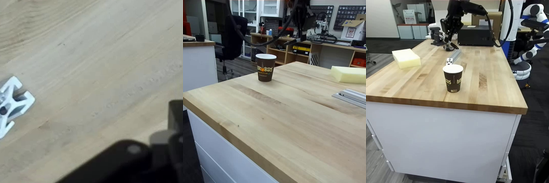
farther-by the spot at pixel [57, 130] vs the table located at [112, 32] = 7 centimeters
lens-to-spot at pixel [28, 61] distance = 36 centimeters
line length the spot at pixel [180, 155] to the table located at [112, 32] = 25 centimeters
